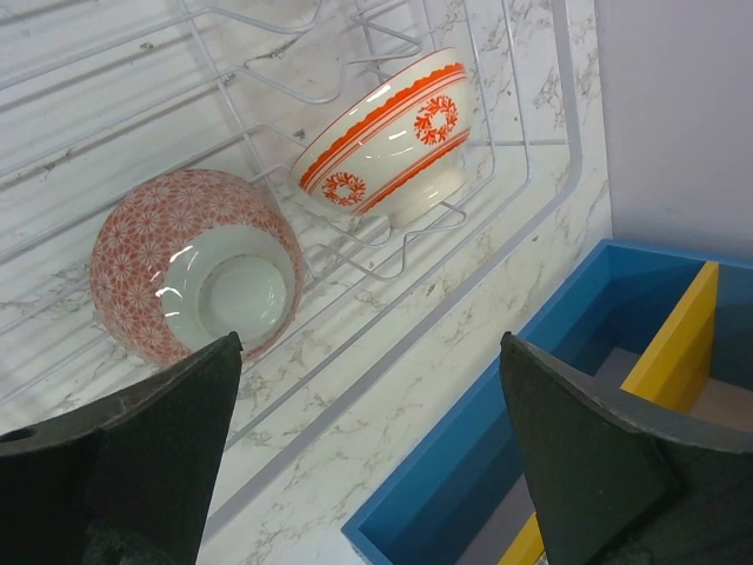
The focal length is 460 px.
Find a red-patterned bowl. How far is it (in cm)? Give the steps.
Pixel: (197, 259)
Edge pixels: (91, 272), (303, 259)
Span in the image = √((303 - 91)² + (272 - 259)²) = 212 px
Physical span ≈ 10.5 cm
Distance from the camera = focal length · physical span / span in the image = 460 · 10.5 / 212 = 22.8 cm
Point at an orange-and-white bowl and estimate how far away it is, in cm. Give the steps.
Pixel: (385, 159)
Edge pixels: (324, 205), (471, 99)
Span in the image = √((471 - 324)² + (205 - 99)²) = 181 px
Physical span ≈ 9.2 cm
Distance from the camera = focal length · physical span / span in the image = 460 · 9.2 / 181 = 23.4 cm
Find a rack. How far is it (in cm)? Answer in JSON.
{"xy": [147, 134], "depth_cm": 25.0}
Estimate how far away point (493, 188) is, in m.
0.46
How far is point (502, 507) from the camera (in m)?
0.60
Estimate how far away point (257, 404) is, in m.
0.34
